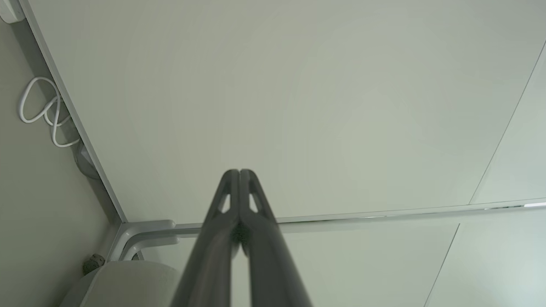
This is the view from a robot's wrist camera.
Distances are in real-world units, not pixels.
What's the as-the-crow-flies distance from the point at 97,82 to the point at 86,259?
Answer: roughly 51.9 cm
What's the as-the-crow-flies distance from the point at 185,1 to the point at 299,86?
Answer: roughly 31.3 cm
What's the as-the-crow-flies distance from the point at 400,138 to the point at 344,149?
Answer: roughly 15.1 cm
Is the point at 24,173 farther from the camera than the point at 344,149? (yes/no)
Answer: no
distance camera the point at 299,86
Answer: About 65.9 cm from the camera.
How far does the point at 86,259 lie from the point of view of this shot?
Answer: About 72.6 cm.
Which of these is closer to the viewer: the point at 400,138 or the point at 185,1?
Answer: The point at 185,1 is closest.
